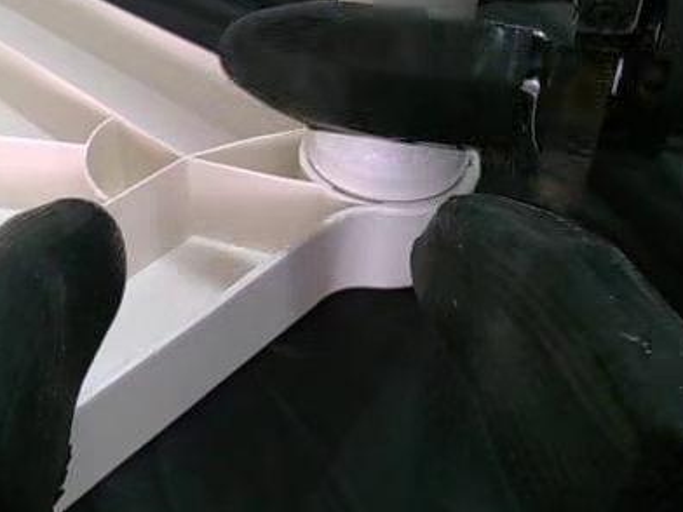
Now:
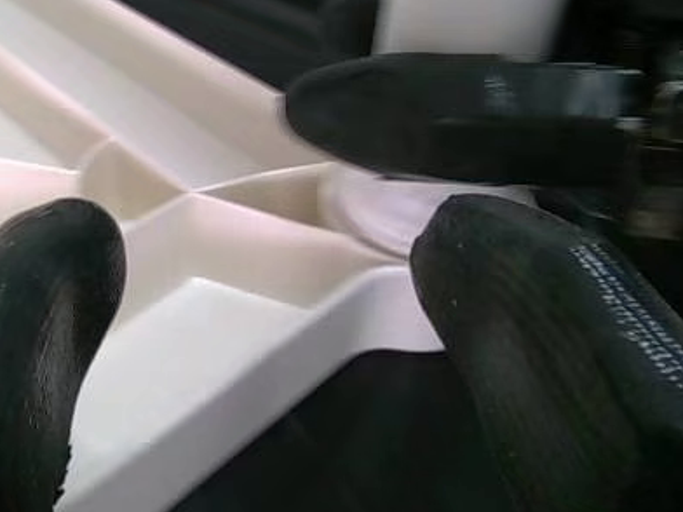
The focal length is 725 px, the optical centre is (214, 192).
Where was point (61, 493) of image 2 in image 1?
[89, 361]
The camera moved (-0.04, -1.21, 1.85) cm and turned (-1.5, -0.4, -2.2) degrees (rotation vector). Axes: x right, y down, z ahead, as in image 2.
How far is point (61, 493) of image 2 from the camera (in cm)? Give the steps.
Match in image 1: (89, 361)
Lens distortion: small
With the camera's turn undone = (89, 361) rotated by (1.5, 0.4, 2.2) degrees = (89, 336)
Disparity in y = 336 - 493 = -157 px
Pixels from centre = 336 - 192 = 144 px
Depth = (focal length * move down - pixels from centre * move ahead) / disparity = (725 * (-1.21) - 144 * 1.85) / (-157) = (-877.25 - 266.4) / (-157) = -1143.65 / (-157) = 7.3 cm
